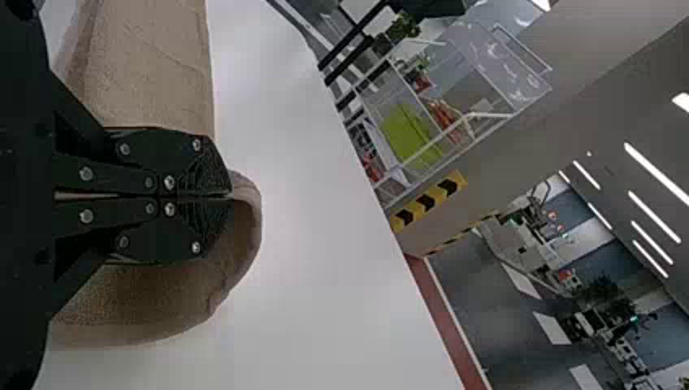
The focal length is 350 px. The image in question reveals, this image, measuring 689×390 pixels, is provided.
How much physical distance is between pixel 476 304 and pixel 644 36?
2.759m

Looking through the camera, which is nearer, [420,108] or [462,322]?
[420,108]

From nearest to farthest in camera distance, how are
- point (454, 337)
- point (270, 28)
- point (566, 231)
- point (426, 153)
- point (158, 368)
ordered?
point (158, 368), point (270, 28), point (426, 153), point (454, 337), point (566, 231)

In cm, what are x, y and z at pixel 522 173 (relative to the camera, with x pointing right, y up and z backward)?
(127.1, 15.2, -259.0)

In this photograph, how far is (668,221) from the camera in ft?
20.948

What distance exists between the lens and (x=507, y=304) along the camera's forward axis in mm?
4746

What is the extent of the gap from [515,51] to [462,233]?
4.949 feet

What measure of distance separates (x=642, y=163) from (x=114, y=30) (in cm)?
702.5

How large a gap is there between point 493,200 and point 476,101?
800mm

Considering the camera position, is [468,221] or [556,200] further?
[556,200]

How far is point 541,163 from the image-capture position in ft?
8.407

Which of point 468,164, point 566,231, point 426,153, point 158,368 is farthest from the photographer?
point 566,231

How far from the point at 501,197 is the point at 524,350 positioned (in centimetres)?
231.6

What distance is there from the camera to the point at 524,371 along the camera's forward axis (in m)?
3.589

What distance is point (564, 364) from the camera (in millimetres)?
5133

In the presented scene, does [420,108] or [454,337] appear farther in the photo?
[454,337]

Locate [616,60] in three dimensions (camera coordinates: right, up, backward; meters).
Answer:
(1.525, 0.759, -1.997)

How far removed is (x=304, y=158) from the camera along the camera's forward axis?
616 millimetres

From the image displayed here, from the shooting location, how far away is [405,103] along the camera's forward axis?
210.3 centimetres

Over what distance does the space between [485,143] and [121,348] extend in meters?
2.403

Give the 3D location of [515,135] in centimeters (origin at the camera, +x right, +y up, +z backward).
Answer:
(105.7, 36.9, -223.7)

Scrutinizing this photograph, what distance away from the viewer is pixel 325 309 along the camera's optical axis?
0.409 m

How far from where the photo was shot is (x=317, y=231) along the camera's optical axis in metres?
0.501
